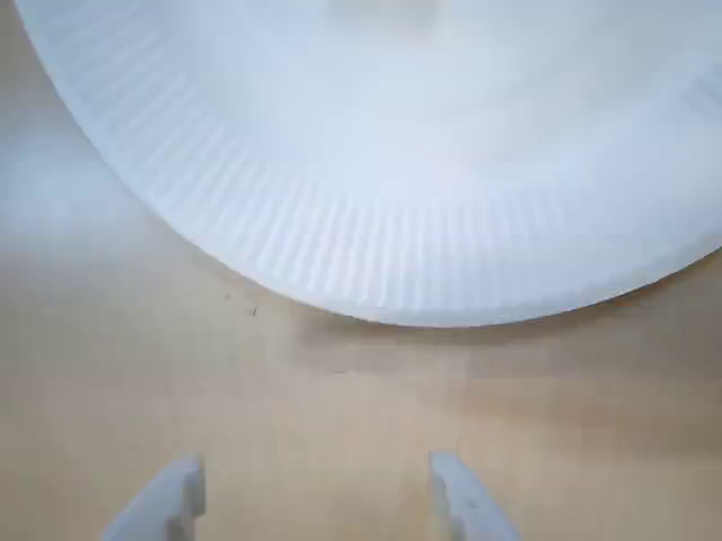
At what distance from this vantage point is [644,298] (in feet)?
0.328

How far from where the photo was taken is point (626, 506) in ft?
0.423

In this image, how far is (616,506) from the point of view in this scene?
5.11 inches

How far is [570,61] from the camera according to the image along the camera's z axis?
77mm

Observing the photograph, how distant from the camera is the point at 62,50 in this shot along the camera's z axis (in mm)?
79

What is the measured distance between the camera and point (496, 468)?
0.134 meters

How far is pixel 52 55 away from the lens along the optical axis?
0.256 feet
